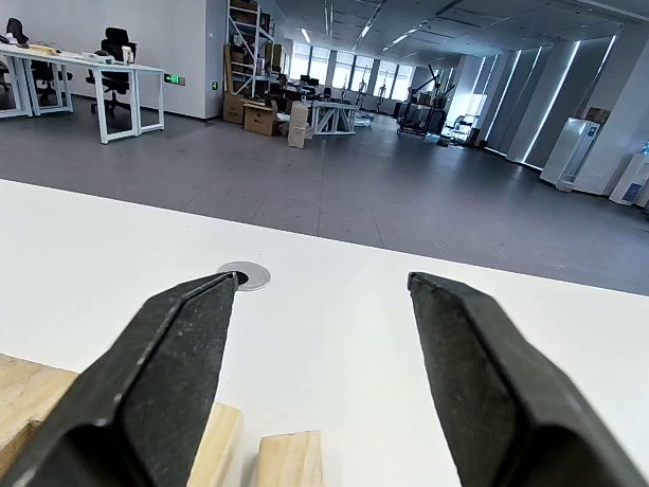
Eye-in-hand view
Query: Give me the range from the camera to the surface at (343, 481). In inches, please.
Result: That's 7.2 in.
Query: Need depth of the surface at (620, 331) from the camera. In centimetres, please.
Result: Estimated at 38.4 cm.
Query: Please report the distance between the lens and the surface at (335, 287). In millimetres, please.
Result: About 364 mm from the camera.
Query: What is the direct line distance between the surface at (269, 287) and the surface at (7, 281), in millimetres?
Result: It comes to 228 mm.
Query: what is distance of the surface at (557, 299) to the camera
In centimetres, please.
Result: It's about 43.0 cm away.
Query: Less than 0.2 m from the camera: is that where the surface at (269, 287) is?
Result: No.
